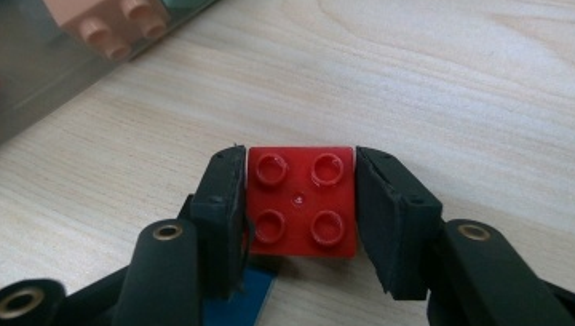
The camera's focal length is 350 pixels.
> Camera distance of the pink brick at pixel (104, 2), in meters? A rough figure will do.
0.11 meters.
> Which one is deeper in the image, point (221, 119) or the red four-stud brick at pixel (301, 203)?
Point (221, 119).
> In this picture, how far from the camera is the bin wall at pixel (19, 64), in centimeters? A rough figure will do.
14 centimeters.
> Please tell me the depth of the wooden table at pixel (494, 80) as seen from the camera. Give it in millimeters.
124 millimeters.
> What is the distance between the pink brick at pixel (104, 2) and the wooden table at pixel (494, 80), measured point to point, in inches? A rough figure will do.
5 inches.
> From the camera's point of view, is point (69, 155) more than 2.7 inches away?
Yes.
